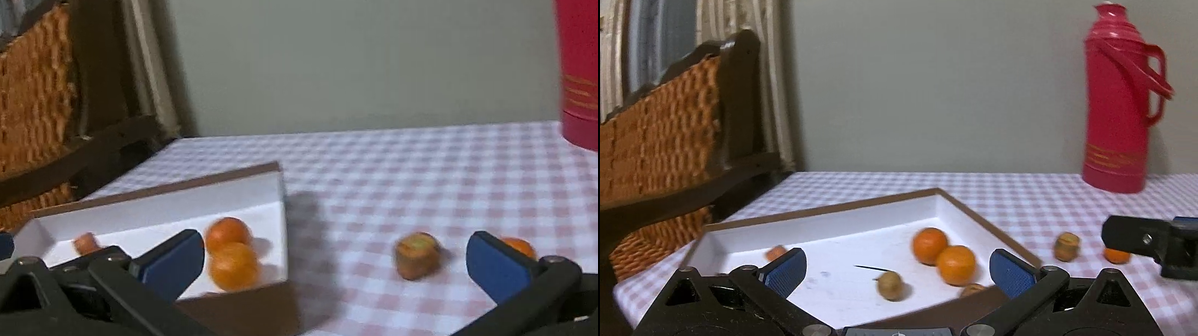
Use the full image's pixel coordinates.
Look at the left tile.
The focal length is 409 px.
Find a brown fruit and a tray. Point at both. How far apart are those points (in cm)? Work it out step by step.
Brown fruit: pixel (417, 255), depth: about 26.2 cm
Tray: pixel (182, 199), depth: about 40.9 cm
Difference in the image plane: about 21.8 cm
Depth difference = 40.9 - 26.2 = 14.7 cm
Total distance = sqrt(difference in the image plane^2 + depth difference^2) = sqrt(21.8^2 + 14.7^2) = 26.3 cm
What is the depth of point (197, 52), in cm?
75.4
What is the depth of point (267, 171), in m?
0.414
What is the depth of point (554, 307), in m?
0.070
